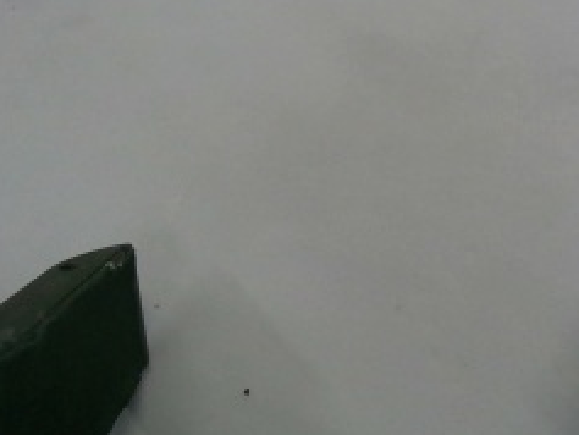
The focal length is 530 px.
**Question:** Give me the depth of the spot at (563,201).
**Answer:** 10.4 cm

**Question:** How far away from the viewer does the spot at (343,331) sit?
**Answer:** 9.8 cm

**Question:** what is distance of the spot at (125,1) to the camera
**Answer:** 14.5 cm

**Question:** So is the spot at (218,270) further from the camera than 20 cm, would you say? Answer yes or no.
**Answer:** no

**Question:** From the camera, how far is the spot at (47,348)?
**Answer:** 6.6 cm

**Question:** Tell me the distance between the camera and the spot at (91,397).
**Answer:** 7.4 cm

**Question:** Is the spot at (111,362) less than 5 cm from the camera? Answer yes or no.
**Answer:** no

